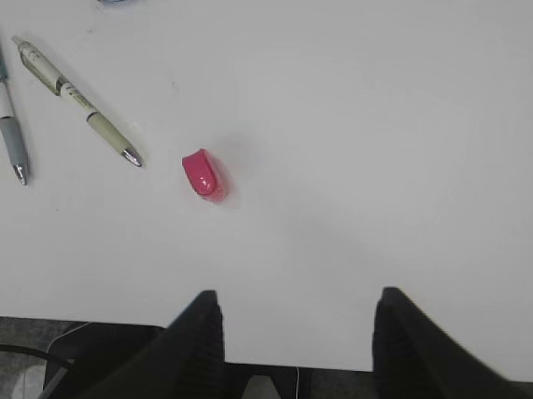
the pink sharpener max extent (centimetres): 4.0
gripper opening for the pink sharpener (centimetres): 2.1
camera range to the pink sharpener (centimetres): 32.8
